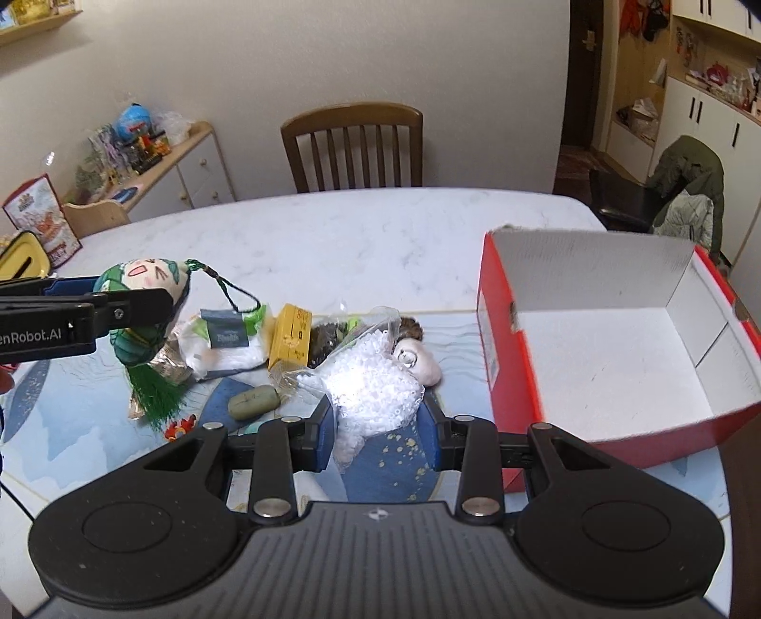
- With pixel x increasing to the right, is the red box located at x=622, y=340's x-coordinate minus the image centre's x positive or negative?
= positive
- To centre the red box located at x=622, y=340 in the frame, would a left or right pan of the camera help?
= right
